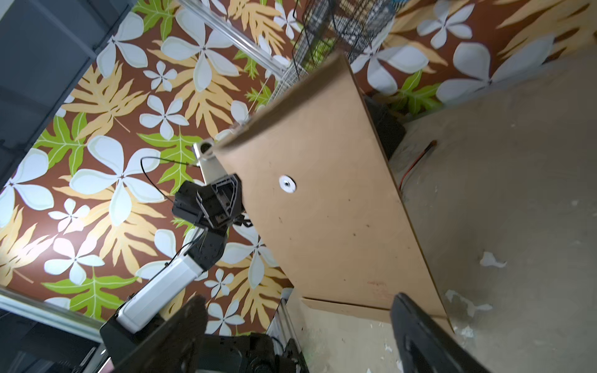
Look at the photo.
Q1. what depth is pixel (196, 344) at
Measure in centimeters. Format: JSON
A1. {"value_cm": 8.6}

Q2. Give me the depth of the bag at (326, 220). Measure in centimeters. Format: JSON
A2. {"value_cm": 25.4}

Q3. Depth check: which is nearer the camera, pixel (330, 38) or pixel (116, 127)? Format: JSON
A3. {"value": "pixel (330, 38)"}

